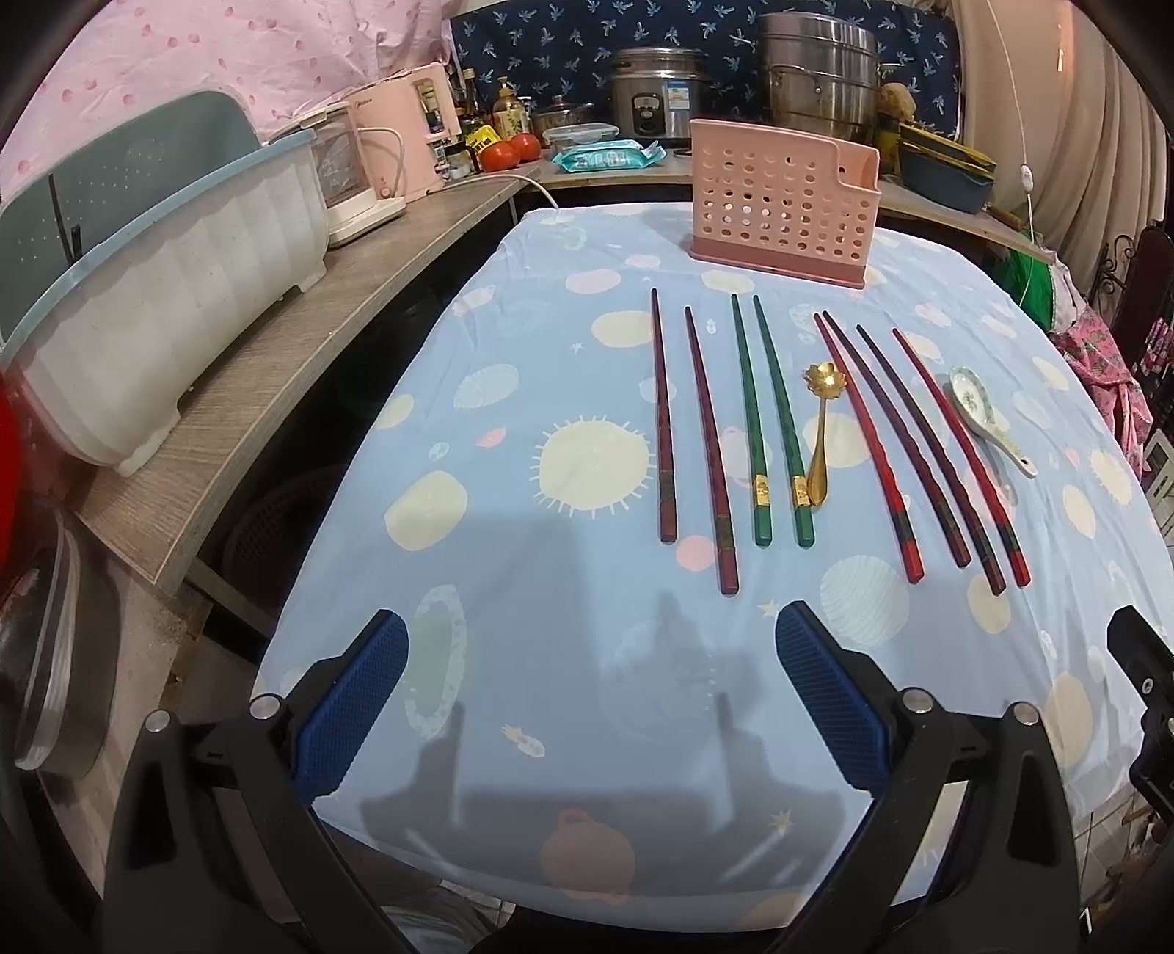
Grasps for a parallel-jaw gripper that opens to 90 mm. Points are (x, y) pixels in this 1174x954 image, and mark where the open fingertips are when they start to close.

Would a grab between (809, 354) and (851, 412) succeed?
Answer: Yes

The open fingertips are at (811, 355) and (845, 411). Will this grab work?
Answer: Yes

